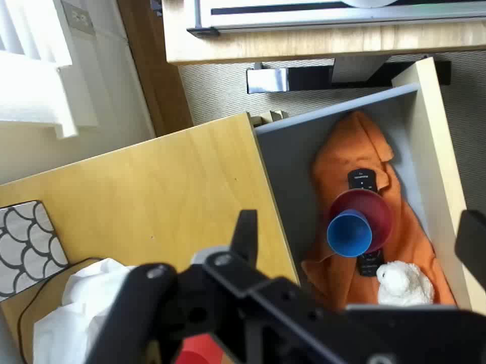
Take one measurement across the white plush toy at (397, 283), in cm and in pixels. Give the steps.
Real size ~ 10.4 cm
Endpoints: (378, 284), (430, 282)
Size in pixels = sqrt((430 - 378)**2 + (284 - 282)**2) = 52 px
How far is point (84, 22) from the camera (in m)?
0.906
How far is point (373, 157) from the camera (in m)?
0.704
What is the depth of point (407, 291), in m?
0.675
